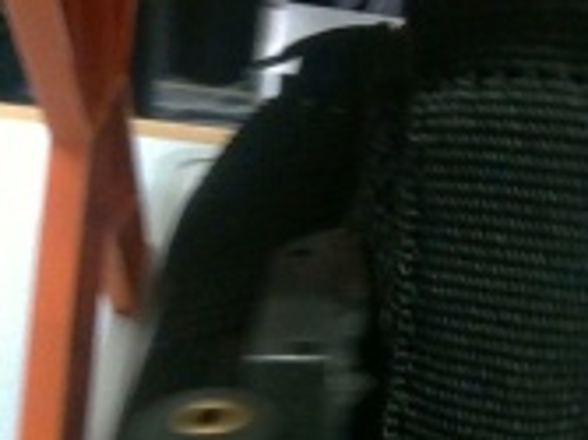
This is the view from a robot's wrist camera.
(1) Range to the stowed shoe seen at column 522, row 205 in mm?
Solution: The distance between the camera and the stowed shoe seen at column 522, row 205 comes out to 71 millimeters.
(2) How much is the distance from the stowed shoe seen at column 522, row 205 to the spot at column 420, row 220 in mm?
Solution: Between the stowed shoe seen at column 522, row 205 and the spot at column 420, row 220, the distance is 10 millimeters.
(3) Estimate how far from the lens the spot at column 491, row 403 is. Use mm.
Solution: The spot at column 491, row 403 has a depth from the camera of 72 millimeters.
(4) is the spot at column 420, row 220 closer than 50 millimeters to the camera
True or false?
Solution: False.
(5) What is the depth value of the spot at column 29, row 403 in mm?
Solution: Seen from the camera, the spot at column 29, row 403 lies at a depth of 112 millimeters.
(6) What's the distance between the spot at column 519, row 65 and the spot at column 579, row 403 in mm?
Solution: As the crow flies, the spot at column 519, row 65 to the spot at column 579, row 403 is 33 millimeters.
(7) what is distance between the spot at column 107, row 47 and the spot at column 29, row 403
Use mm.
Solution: Measured in 3D, the distance from the spot at column 107, row 47 to the spot at column 29, row 403 is 57 millimeters.
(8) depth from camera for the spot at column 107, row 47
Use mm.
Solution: The camera sees the spot at column 107, row 47 at a depth of 127 millimeters.
